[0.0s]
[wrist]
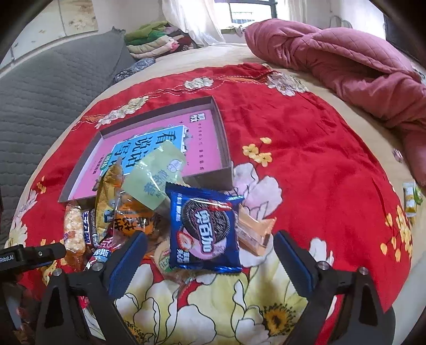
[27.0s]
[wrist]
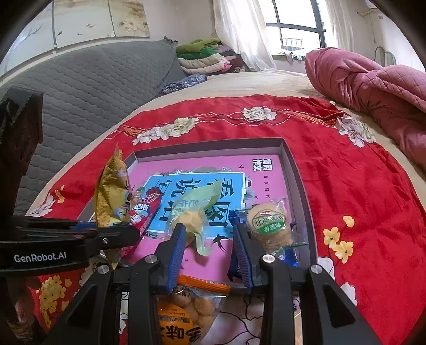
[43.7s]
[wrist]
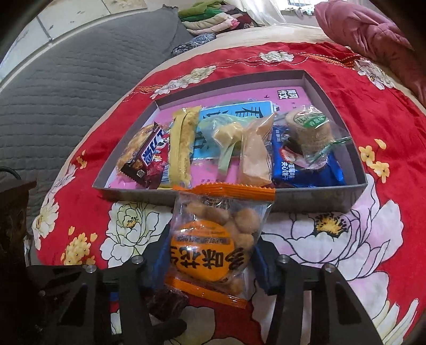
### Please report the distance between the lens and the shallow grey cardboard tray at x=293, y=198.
3.9 inches.

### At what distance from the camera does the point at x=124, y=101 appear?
19.0 inches.

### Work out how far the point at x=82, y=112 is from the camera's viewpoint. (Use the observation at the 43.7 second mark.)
19.9 inches.

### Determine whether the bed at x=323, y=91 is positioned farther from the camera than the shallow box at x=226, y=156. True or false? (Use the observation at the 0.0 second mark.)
True.

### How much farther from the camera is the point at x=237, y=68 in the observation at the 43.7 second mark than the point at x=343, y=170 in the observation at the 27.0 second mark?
4.2 inches.

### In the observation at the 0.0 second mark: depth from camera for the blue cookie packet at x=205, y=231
4.9 inches.

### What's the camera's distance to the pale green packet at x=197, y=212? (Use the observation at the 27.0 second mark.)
6.5 inches.

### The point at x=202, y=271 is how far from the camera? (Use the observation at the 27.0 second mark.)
5.6 inches.

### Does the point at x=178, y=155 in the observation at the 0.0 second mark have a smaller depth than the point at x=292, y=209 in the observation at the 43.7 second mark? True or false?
False.

